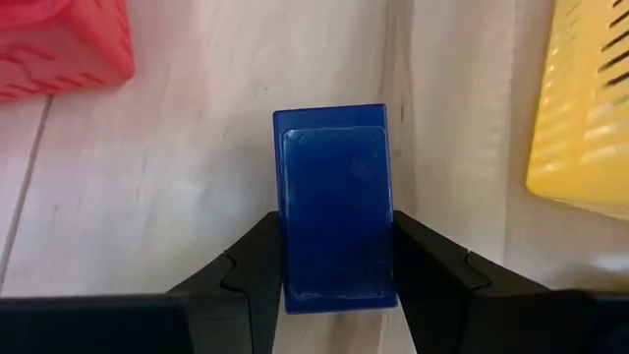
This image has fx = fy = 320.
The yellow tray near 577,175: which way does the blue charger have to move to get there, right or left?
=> right
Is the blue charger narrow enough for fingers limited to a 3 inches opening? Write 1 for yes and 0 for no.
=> 1
